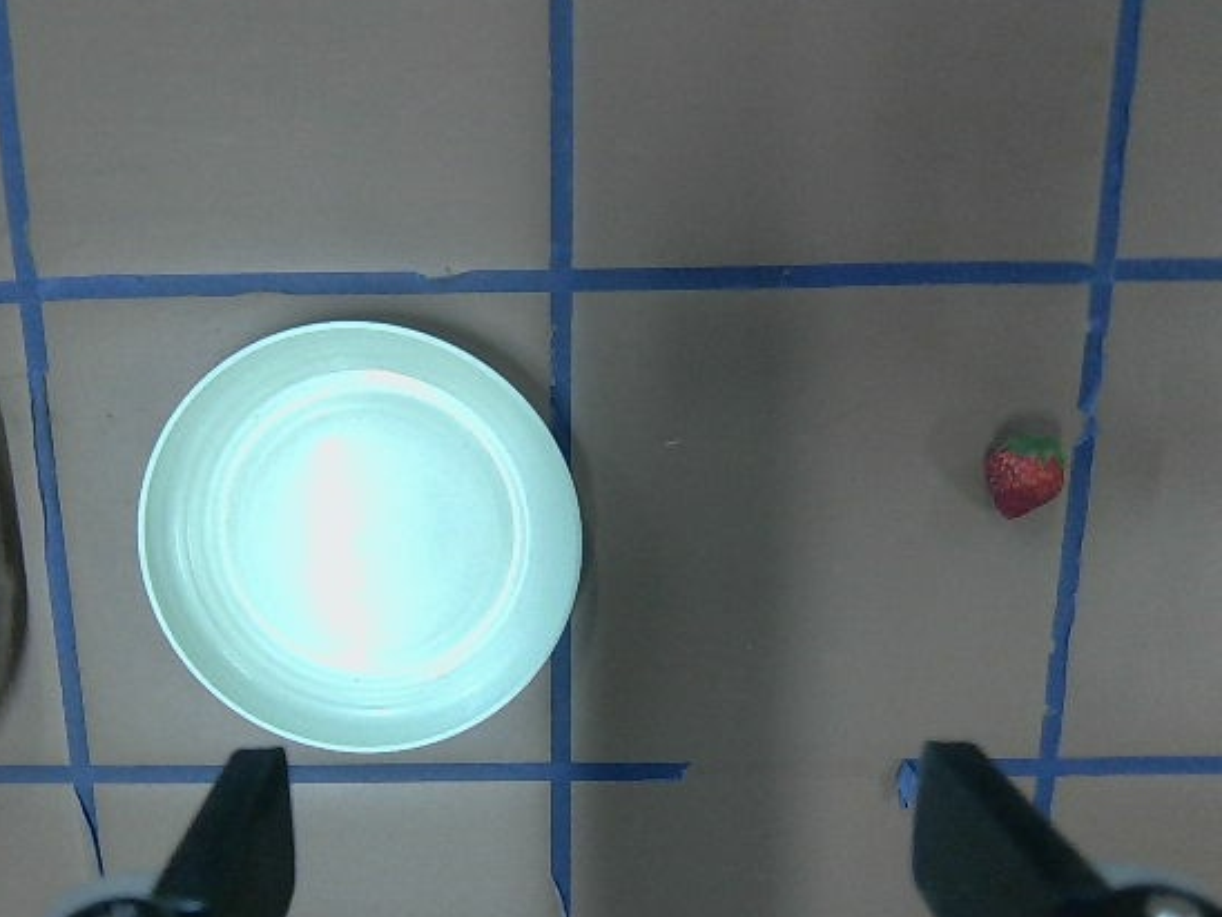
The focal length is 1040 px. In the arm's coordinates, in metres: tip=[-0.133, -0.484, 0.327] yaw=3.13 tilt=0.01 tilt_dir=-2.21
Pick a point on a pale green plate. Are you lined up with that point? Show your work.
Pale green plate: pixel (362, 525)
Where the gripper would land: (563, 473)
Offset right in the image ≈ -0.092 m
Offset up in the image ≈ -0.025 m
Image right, in the arm's axes = (cos(yaw), sin(yaw)) = (cos(3.13), sin(3.13)) = (-1.000, 0.012)
Image up, in the arm's axes = (-sin(yaw), cos(yaw)) = (-0.012, -1.000)
Move = offset right × image right + offset up × image up = -0.092 × (-1.000, 0.012) + (-0.025) × (-0.012, -1.000) = (0.092, 0.024) m
Target = tip + move = (-0.133, -0.484) + (0.092, 0.024) = (-0.041, -0.460) m
Length of the move = √(0.092² + 0.024²) = 0.095 m
Lined up (within 0.02 m)? 0.095 ≥ 0.02, so no
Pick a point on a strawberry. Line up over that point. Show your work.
Strawberry: pixel (1022, 462)
Where the gripper would land: (563, 473)
Offset right in the image ≈ 0.197 m
Offset up in the image ≈ 0.001 m
Image right, in the arm's axes = (cos(yaw), sin(yaw)) = (cos(3.13), sin(3.13)) = (-1.000, 0.012)
Image up, in the arm's axes = (-sin(yaw), cos(yaw)) = (-0.012, -1.000)
Move = offset right × image right + offset up × image up = 0.197 × (-1.000, 0.012) + 0.001 × (-0.012, -1.000) = (-0.197, 0.001) m
Target = tip + move = (-0.133, -0.484) + (-0.197, 0.001) = (-0.330, -0.483) m
Length of the move = √((-0.197)² + 0.001²) = 0.197 m
Lined up before the move (within 0.02 m)? 0.197 ≥ 0.02, so no
